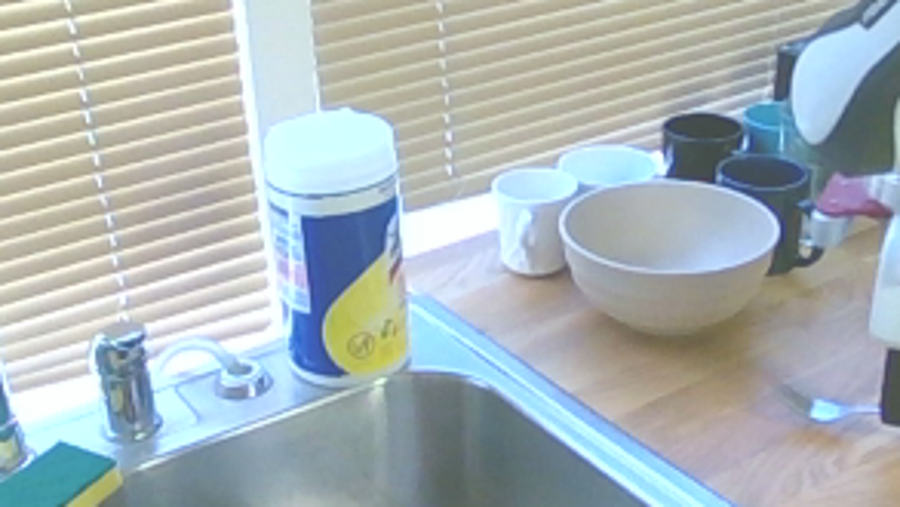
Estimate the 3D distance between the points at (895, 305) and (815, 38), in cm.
18.9
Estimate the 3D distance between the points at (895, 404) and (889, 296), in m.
0.150
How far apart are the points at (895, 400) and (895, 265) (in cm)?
16.5
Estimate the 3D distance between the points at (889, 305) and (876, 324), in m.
0.015
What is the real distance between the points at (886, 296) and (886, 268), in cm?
1.8
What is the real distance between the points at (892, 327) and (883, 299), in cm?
1.9
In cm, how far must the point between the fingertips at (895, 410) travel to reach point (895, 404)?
1.3
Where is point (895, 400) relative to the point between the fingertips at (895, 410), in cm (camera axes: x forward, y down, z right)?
-1.2, -0.9, -0.5
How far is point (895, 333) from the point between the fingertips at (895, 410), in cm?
14.6
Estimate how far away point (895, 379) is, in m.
0.877
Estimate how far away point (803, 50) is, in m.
0.725
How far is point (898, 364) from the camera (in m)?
0.870
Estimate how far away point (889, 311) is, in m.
0.778
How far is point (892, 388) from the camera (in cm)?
88.2
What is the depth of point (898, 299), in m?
0.774
